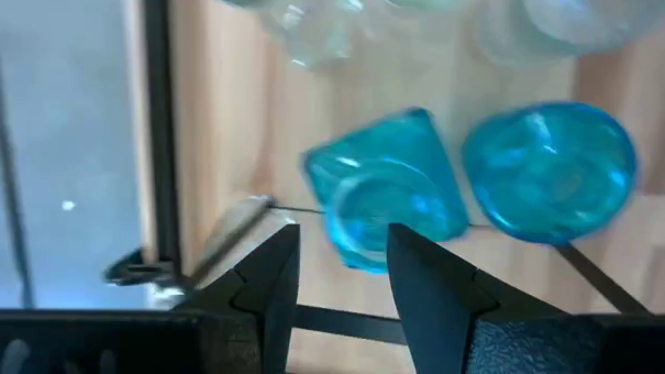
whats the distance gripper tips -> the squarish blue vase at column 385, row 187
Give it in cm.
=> The gap is 5.3 cm.
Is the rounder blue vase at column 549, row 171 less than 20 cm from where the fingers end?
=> yes
